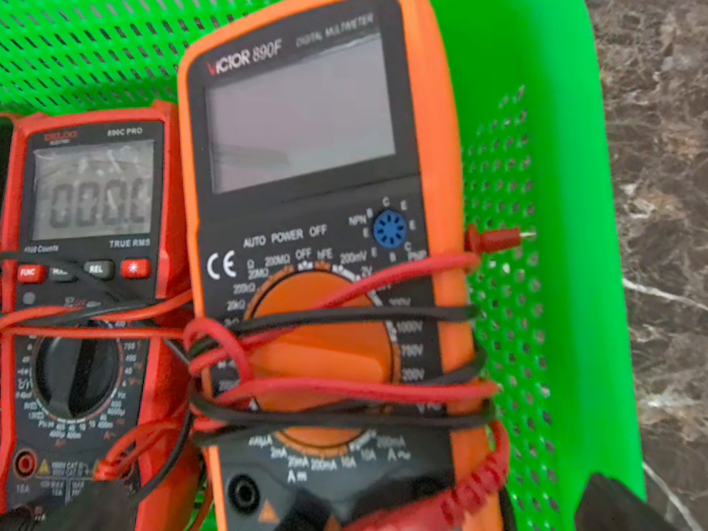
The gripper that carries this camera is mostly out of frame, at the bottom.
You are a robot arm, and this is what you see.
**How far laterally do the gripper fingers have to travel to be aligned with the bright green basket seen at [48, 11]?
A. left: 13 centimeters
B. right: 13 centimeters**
A.

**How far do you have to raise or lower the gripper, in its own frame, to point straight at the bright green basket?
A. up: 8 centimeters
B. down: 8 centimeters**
A.

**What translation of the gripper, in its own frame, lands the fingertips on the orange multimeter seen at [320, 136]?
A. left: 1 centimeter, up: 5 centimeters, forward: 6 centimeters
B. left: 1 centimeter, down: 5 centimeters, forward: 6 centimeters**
A.

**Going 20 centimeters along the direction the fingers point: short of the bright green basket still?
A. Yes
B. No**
B.

